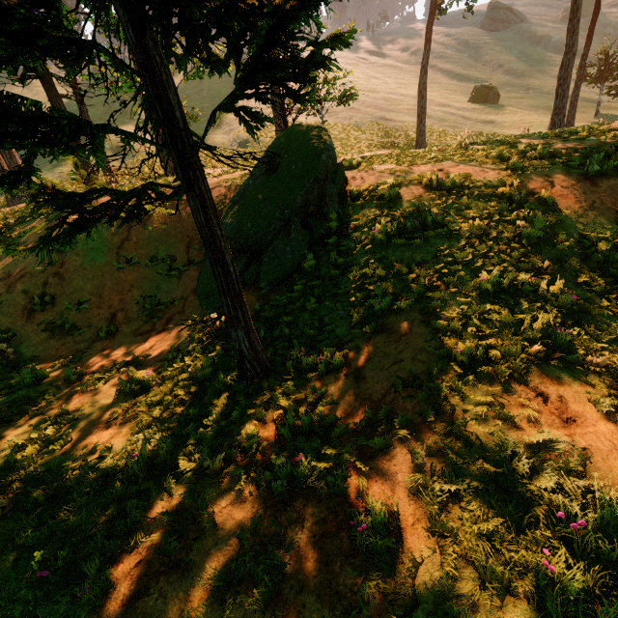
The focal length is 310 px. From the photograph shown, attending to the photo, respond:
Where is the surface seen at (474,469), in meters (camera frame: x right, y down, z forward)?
(1.93, 1.87, 3.60)

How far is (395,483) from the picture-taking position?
370 centimetres

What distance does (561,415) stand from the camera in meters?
3.93

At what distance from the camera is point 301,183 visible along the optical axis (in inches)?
354

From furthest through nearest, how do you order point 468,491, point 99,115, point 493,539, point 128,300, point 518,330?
point 99,115, point 128,300, point 518,330, point 468,491, point 493,539

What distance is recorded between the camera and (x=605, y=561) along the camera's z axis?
97.7 inches

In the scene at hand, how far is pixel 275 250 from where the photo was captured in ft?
30.3

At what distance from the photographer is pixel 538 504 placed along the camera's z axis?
3070 millimetres

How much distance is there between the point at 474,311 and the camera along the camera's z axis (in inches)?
227

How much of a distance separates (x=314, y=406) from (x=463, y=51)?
97.5 meters

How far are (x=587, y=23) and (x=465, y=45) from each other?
26.5 m

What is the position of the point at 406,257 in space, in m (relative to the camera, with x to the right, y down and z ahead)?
(2.34, -1.25, 7.45)

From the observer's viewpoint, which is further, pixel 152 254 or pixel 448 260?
pixel 152 254

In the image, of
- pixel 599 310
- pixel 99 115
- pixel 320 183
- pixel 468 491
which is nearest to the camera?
pixel 468 491

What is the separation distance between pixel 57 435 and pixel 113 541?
337 centimetres

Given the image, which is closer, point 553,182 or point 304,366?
point 304,366

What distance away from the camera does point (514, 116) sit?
37.0m

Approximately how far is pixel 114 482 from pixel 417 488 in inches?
164

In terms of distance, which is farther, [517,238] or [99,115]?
[99,115]

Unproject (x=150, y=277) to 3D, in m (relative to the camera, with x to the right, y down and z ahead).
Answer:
(-5.55, -1.10, 10.80)

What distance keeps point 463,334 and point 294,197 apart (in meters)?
5.99

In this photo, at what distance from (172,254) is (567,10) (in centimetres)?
11448

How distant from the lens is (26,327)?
984 cm
